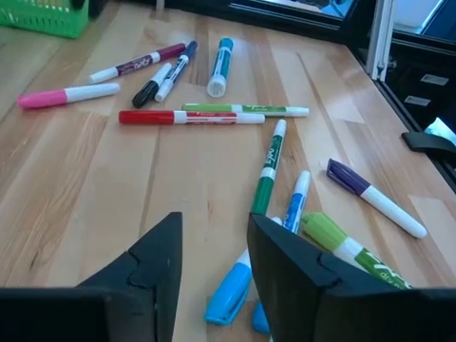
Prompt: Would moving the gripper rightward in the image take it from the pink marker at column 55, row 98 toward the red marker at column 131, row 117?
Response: yes

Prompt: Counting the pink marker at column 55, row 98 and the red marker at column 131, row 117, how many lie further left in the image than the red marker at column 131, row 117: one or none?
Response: one

